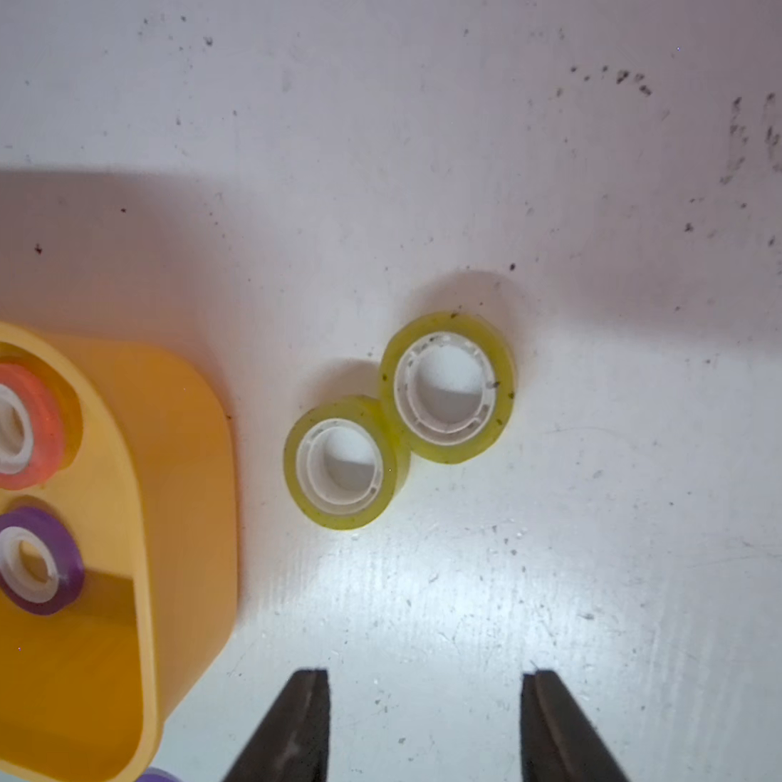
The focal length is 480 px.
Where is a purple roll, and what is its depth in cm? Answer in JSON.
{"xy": [45, 589], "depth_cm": 24.4}
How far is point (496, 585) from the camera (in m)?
0.192
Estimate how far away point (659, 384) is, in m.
0.163
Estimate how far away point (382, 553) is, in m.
0.202
